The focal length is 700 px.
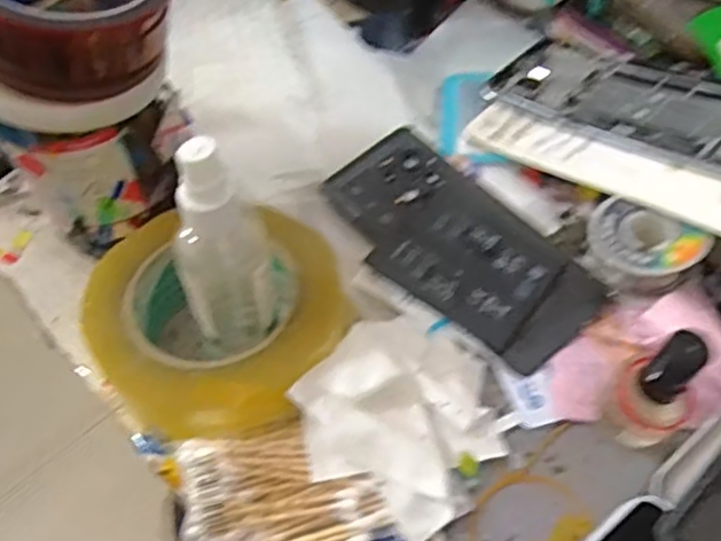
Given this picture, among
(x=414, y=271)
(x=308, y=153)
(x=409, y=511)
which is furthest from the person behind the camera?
(x=308, y=153)

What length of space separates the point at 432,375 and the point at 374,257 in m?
0.076

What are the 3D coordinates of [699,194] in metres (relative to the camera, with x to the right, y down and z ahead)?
(0.171, -0.038, 0.355)

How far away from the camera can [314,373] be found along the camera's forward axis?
1.028 feet

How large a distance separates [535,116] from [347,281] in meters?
0.159

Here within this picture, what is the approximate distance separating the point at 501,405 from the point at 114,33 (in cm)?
24.6

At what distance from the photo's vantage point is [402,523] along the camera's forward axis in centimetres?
29.7

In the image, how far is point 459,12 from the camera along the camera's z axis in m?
0.506

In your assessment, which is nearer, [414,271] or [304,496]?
[304,496]

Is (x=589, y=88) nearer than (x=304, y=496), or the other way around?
(x=304, y=496)

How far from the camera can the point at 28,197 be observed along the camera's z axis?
1.414ft

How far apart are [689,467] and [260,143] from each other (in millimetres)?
278

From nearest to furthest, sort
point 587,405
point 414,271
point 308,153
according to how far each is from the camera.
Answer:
point 587,405 → point 414,271 → point 308,153

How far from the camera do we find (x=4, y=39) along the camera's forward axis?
0.311 m

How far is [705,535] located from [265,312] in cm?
20.1

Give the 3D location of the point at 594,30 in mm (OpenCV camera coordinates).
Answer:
(158, -162, 475)

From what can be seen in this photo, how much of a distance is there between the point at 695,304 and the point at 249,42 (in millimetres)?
316

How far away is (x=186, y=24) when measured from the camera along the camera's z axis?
485 millimetres

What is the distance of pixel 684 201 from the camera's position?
35.4 cm

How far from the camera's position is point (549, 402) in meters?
0.333

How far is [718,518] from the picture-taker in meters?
0.273

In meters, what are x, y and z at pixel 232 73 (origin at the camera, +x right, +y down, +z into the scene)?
(-0.082, -0.125, 0.444)

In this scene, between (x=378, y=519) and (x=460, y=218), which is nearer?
(x=378, y=519)
